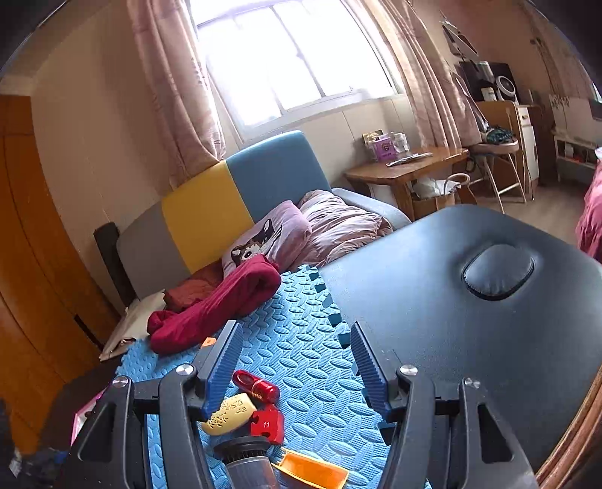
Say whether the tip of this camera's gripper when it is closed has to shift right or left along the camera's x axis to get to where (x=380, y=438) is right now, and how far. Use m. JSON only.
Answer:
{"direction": "right", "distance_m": 0.078}

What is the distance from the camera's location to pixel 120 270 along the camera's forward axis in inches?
41.34

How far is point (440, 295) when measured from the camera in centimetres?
29.8

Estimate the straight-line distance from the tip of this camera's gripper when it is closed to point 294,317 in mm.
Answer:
247

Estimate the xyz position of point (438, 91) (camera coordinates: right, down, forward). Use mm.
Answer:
(892, -1069, 929)

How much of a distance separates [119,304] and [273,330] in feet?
5.17

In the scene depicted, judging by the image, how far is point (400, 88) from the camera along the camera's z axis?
3.765ft

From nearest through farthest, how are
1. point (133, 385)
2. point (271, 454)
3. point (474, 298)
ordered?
1. point (133, 385)
2. point (271, 454)
3. point (474, 298)

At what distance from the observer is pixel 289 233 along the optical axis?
2.146 ft

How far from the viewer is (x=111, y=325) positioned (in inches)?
46.35

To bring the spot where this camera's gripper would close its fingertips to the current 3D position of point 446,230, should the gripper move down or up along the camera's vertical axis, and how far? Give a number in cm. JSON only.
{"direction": "up", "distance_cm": 10.9}

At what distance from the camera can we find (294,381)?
259 mm

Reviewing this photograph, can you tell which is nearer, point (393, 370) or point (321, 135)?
point (393, 370)

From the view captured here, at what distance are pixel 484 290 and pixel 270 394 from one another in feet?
1.11

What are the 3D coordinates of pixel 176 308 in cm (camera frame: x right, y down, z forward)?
(-37.1, 14.4, 64.2)

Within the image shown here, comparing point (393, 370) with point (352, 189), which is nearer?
point (393, 370)

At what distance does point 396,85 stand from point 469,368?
175.7 centimetres

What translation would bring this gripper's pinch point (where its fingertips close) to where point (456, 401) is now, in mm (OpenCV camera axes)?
(57, 14, -72)

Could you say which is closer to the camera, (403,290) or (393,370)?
(393,370)

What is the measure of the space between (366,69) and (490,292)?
1.65 meters

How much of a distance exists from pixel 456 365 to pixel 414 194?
940 millimetres

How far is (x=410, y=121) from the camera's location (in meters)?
1.21

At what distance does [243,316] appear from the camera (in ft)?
1.40

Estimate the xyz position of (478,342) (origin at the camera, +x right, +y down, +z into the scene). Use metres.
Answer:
(0.228, 0.100, 0.208)

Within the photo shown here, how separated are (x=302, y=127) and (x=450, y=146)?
953 millimetres

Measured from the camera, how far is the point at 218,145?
3.260 ft

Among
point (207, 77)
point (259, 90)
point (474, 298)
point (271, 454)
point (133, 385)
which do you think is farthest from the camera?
point (259, 90)
